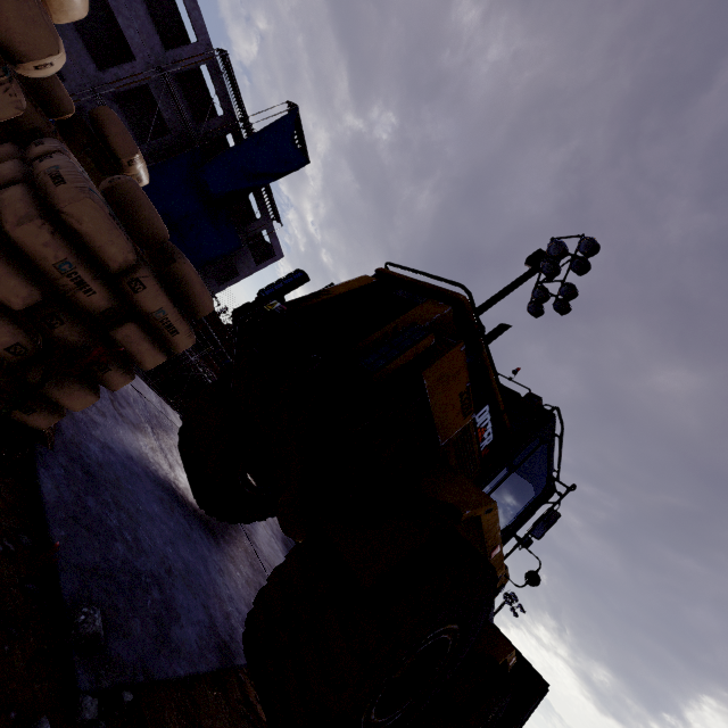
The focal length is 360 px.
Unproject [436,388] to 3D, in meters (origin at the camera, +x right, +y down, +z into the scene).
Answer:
(0.54, 0.18, 2.70)

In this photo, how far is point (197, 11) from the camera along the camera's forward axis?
21875 millimetres

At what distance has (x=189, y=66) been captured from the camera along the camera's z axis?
2312 cm

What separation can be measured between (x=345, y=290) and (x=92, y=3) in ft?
105

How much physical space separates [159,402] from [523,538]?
5959 millimetres

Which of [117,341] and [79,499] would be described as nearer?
[117,341]

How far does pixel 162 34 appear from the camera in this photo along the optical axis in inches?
960

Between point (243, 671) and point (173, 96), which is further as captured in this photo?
point (173, 96)

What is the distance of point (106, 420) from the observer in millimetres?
3443

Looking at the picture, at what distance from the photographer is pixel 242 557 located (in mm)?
4641

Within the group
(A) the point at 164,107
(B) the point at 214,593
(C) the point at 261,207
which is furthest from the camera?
(C) the point at 261,207

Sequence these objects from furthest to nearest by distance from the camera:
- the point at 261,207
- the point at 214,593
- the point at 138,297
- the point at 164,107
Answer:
the point at 261,207 → the point at 164,107 → the point at 214,593 → the point at 138,297

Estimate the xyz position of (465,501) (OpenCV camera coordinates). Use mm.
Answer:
(725, 976, 2592)

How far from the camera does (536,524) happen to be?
5.25 metres

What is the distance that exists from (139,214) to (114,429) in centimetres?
238

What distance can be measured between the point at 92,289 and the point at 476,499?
2665 mm

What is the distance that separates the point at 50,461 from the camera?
2.23m

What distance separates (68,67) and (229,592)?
95.0 ft

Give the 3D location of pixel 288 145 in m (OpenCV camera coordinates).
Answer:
(-5.79, -16.76, 27.86)

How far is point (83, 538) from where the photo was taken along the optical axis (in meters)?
2.05

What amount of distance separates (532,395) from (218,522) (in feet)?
14.5

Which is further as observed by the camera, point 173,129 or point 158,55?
point 173,129

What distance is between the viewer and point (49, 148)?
1.90m
